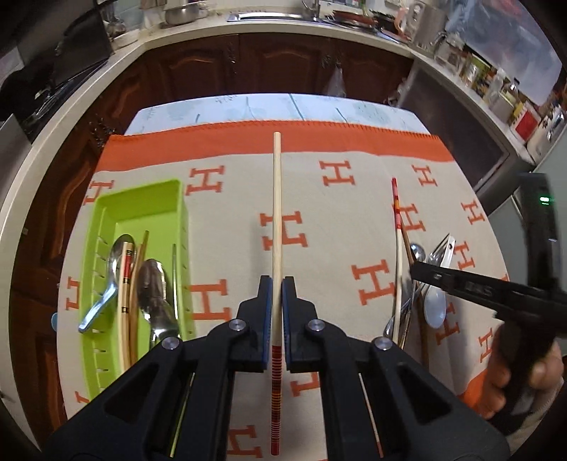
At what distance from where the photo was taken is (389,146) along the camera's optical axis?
33.3 centimetres

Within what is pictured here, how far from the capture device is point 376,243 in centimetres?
23.6

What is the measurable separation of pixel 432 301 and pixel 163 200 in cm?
32.6

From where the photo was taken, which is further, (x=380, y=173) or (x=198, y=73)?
(x=198, y=73)

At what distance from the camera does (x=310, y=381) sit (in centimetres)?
16.0

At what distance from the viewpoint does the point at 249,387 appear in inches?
6.09

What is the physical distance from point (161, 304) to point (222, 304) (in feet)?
0.19

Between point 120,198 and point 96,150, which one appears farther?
point 96,150

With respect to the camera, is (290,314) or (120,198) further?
(120,198)

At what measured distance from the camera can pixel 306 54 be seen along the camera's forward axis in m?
0.65

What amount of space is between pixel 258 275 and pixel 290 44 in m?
0.81

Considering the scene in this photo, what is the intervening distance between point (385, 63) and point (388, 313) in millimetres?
982

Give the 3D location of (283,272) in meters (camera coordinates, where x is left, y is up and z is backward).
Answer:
(-0.005, -0.049, -0.213)

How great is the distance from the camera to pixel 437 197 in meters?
0.29

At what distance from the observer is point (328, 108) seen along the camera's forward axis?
384 millimetres

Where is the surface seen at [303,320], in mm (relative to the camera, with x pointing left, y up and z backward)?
(-10, -40, -84)

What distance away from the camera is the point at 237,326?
7.8 cm

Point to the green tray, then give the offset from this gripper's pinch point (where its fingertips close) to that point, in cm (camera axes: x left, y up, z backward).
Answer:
(141, 202), offset (15.5, 5.8, -8.2)
